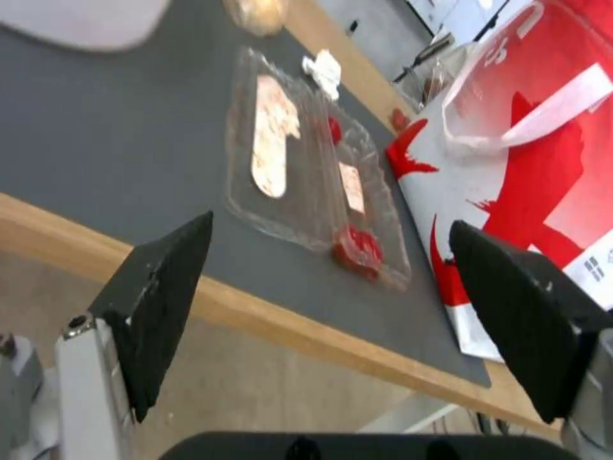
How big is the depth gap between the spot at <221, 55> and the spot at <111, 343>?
261 mm.
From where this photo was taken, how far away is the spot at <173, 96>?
255 mm.
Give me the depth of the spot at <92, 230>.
170 mm.
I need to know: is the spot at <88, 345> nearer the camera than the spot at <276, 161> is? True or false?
True.
